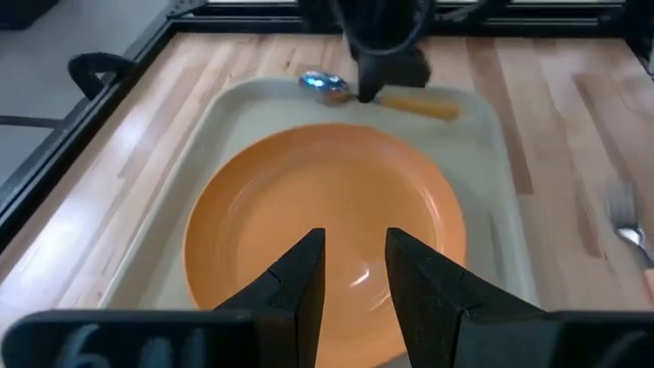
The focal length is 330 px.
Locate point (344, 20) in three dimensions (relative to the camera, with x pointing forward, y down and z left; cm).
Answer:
(30.2, -15.2, -1.4)

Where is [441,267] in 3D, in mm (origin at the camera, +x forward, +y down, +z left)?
(77, 19, -26)

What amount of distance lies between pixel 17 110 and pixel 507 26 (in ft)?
8.368

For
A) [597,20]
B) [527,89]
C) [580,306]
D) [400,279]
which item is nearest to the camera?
[400,279]

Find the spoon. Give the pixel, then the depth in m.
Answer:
[419, 105], 0.419 m

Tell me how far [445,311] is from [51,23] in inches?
141.69

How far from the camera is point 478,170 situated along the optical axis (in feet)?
1.190

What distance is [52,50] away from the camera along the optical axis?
7.614 ft

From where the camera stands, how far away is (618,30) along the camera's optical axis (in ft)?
1.578

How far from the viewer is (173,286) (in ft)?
1.001

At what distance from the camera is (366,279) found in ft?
0.960

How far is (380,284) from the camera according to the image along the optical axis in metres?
0.288

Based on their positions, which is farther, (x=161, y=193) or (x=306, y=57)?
(x=306, y=57)

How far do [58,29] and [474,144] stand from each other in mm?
3309

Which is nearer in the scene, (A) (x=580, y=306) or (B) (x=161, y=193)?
(A) (x=580, y=306)

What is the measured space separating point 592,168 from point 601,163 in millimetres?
15

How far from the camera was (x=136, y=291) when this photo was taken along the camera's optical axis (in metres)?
0.299

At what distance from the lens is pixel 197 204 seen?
12.54 inches

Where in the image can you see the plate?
(328,221)
